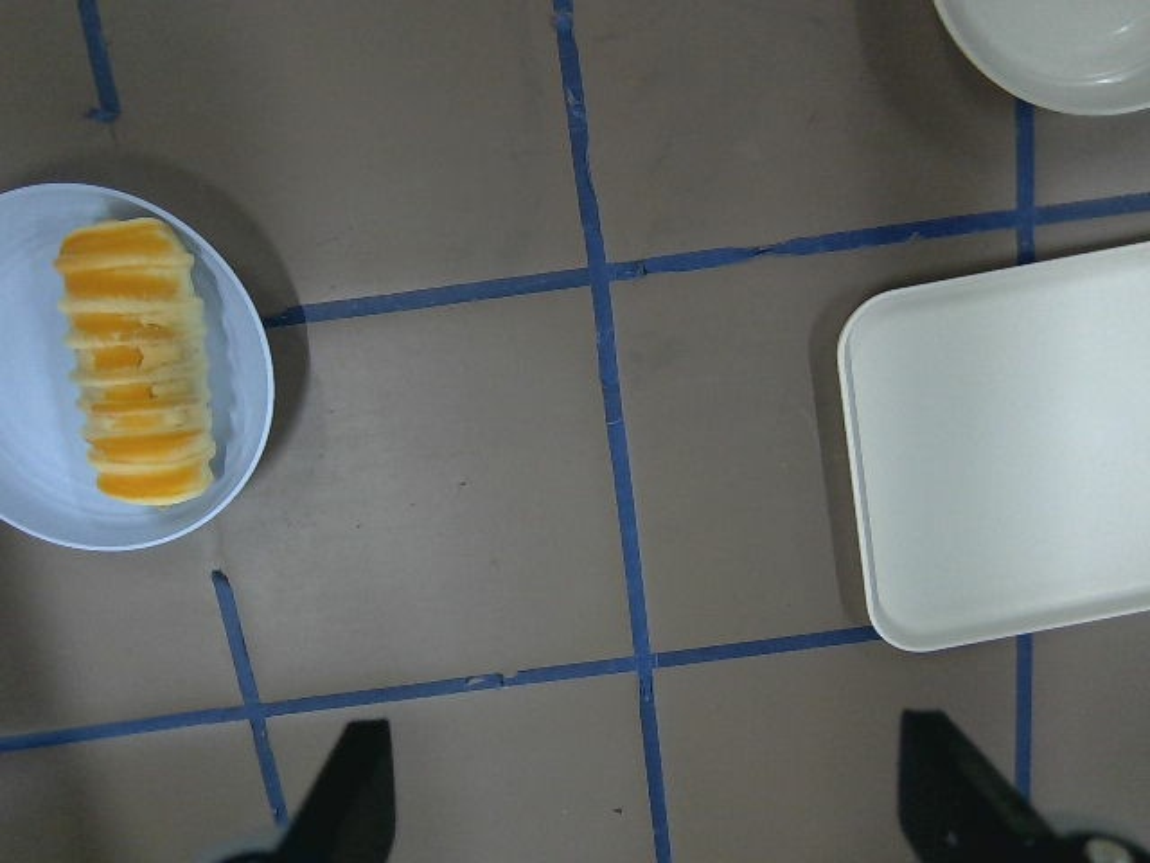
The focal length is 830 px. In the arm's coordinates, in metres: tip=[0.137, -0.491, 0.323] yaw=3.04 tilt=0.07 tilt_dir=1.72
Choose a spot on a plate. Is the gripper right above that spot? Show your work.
Plate: at (49, 498)
Going straight down, the gripper lands at: (593, 438)
Error right in the picture ≈ -0.309 m
Error up in the picture ≈ -0.024 m
Picture right, in the arm's axes = (cos(yaw), sin(yaw)) = (cos(3.04), sin(3.04)) = (-0.995, 0.101)
Picture up, in the arm's axes = (-sin(yaw), cos(yaw)) = (-0.101, -0.995)
Move = error right · picture right + error up · picture up = -0.309 · (-0.995, 0.101) + (-0.024) · (-0.101, -0.995) = (0.310, -0.007) m
Target = tip + move = (0.137, -0.491) + (0.310, -0.007) = (0.447, -0.498) m
Distance to move = √(0.310² + (-0.007)²) = 0.310 m
Lined up (within 0.02 m)? 0.310 ≥ 0.02, so no
